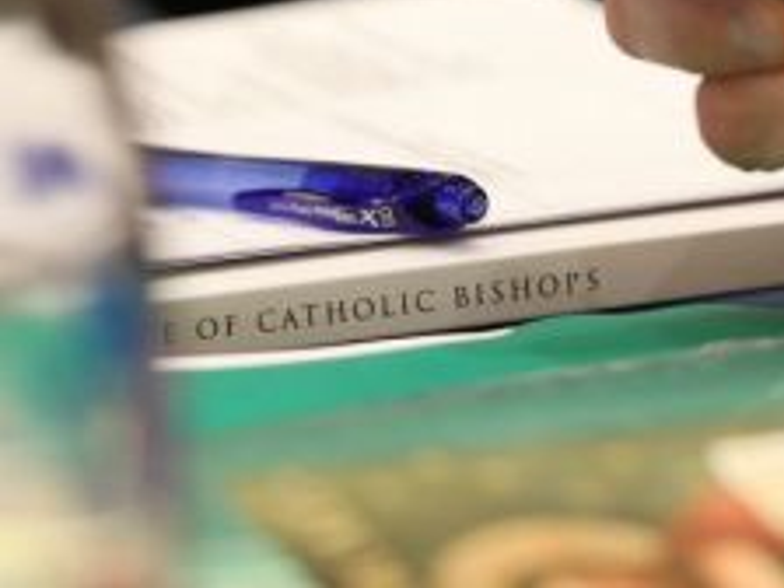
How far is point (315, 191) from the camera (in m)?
1.653
